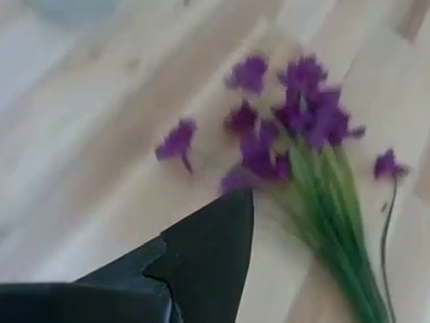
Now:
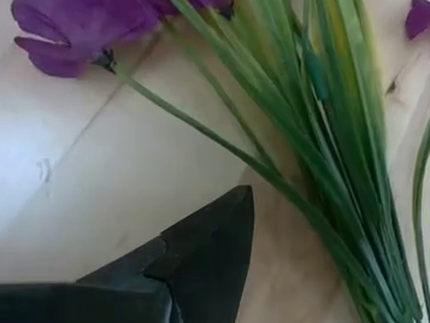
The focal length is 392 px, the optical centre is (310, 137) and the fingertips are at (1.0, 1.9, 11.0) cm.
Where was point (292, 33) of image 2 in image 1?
[313, 183]
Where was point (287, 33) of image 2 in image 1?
[311, 184]
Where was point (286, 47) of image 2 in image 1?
[311, 191]
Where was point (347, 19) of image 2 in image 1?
[340, 176]
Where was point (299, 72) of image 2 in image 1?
[319, 203]
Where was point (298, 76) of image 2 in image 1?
[318, 205]
